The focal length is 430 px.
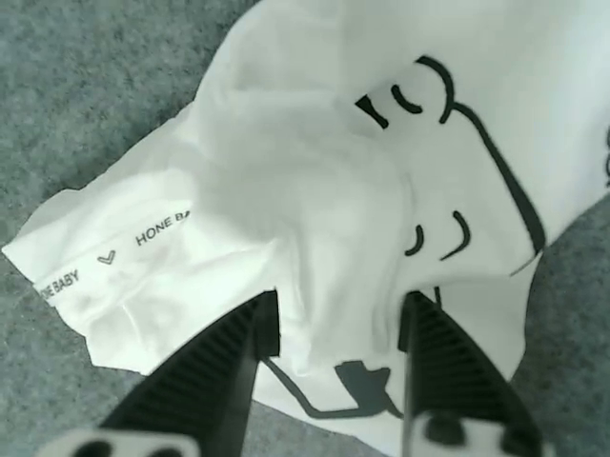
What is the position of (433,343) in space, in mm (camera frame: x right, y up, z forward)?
(31, -27, 103)

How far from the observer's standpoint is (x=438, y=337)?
105 millimetres

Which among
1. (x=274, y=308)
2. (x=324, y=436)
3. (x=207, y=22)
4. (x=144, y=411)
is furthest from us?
(x=324, y=436)

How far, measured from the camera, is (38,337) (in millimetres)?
201

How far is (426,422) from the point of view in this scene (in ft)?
0.250

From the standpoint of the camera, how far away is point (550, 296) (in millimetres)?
177

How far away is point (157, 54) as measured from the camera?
17.1 cm

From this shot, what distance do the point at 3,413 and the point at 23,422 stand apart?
1.1 cm

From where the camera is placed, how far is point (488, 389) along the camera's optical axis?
0.087 meters

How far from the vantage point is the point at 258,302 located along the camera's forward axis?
0.401 ft

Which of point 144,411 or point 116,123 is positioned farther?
point 116,123

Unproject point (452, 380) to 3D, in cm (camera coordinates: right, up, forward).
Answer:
(3.1, -3.2, 9.0)

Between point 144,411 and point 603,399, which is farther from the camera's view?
point 603,399

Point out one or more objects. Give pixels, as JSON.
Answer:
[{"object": "fabric", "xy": [306, 171]}]

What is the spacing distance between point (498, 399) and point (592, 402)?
140 mm

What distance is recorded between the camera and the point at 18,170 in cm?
18.5

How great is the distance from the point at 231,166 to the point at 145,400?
0.251 feet

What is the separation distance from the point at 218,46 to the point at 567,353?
0.624 ft
